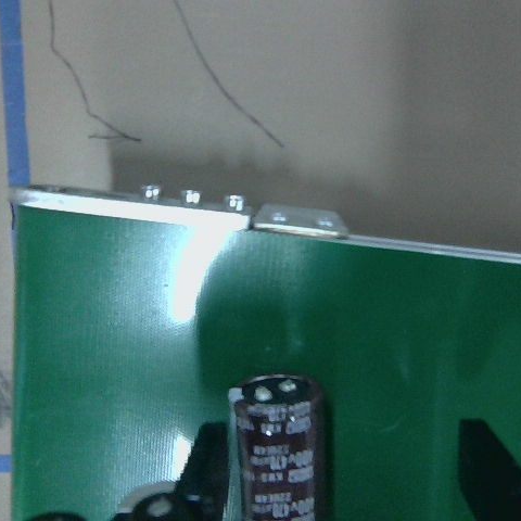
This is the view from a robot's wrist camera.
how to center the jaws on the capacitor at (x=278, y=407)? left or right, up or down, how much
(in mm)
Answer:
20 mm to the left / 12 mm up
